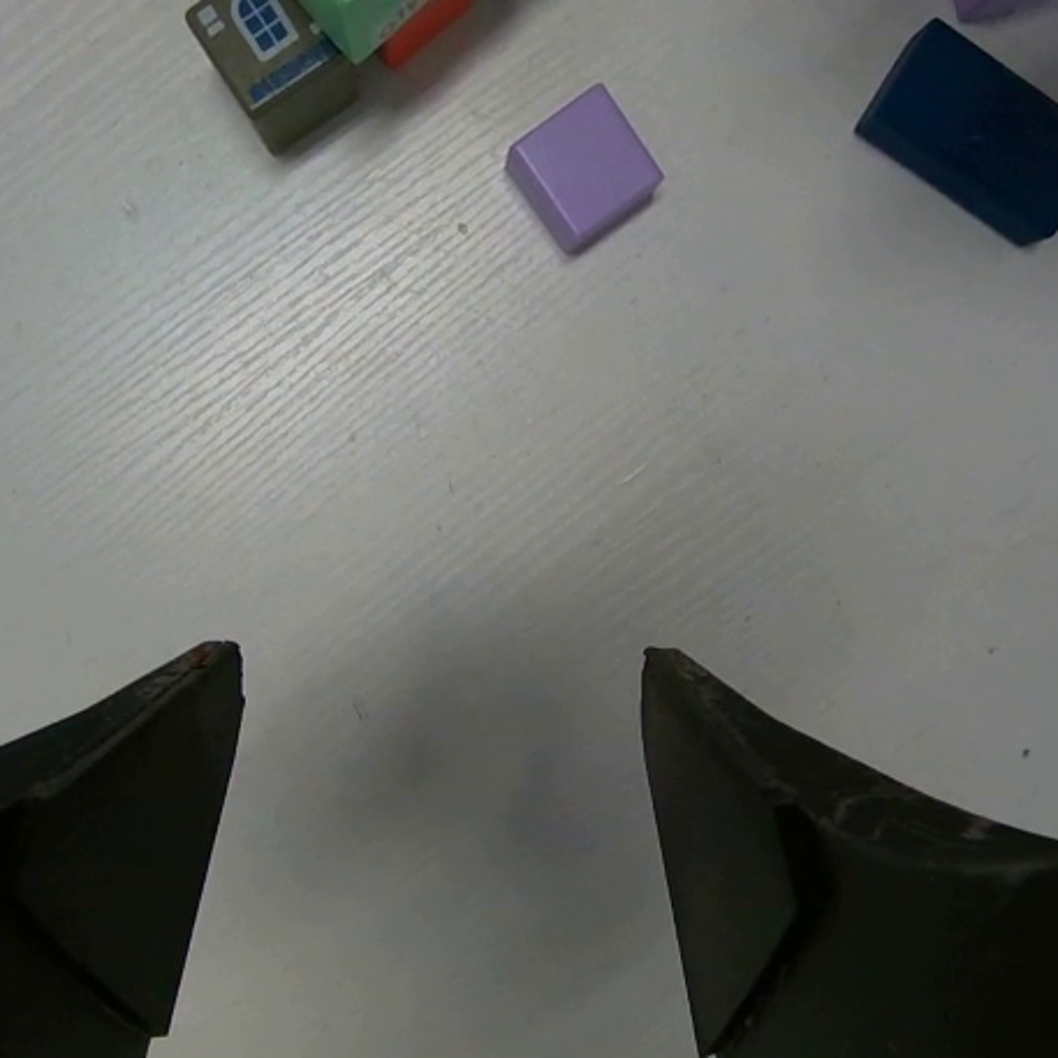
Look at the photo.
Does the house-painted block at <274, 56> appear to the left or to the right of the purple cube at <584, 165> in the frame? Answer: left
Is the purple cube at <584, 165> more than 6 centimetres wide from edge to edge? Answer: No
